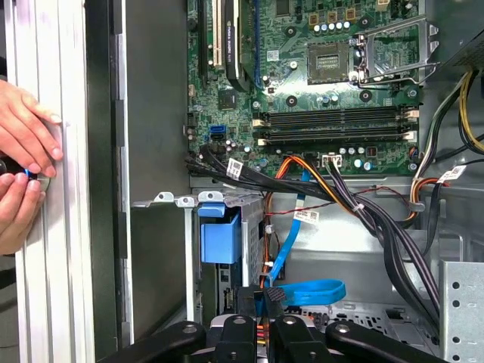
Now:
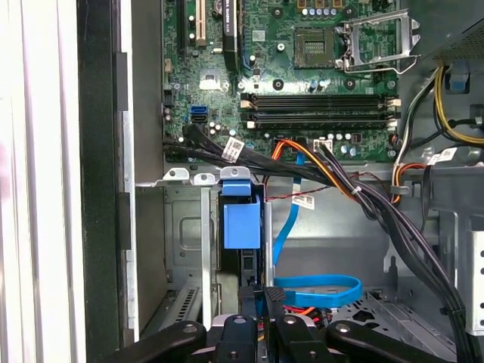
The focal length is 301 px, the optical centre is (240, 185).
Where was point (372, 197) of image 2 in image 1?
[375, 214]
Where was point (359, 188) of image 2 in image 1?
[361, 205]
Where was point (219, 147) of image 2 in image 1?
[223, 167]
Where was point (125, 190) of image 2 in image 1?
[123, 210]
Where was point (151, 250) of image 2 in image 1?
[170, 255]
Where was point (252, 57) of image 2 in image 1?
[264, 77]
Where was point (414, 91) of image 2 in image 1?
[441, 98]
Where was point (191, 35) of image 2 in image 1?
[210, 62]
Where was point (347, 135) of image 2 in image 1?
[360, 149]
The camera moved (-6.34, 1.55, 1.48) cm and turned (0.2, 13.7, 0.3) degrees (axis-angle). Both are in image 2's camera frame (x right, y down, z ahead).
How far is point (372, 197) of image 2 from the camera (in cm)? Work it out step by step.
In image 1: (375, 214)
Lens distortion: small
With the camera's turn undone = (375, 214) rotated by (-0.2, -13.7, -0.3) degrees = (296, 212)
Shift in x = 296 - 372 = -76 px
Pixels from centre = 296 - 240 = 56 px
Depth = (focal length * move right - pixels from centre * move ahead) / shift = (301 * (-6.34) - 56 * 1.48) / (-76) = (-1908.34 - 82.88) / (-76) = -1991.22 / (-76) = 26.2 cm
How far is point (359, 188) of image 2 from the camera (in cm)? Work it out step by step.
In image 1: (361, 205)
Lens distortion: small
With the camera's turn undone = (361, 205) rotated by (-0.2, -13.7, -0.3) degrees = (283, 204)
Shift in x = 283 - 359 = -76 px
Pixels from centre = 283 - 240 = 43 px
Depth = (focal length * move right - pixels from centre * move ahead) / shift = (301 * (-6.34) - 43 * 1.48) / (-76) = (-1908.34 - 63.64) / (-76) = -1971.98 / (-76) = 25.9 cm
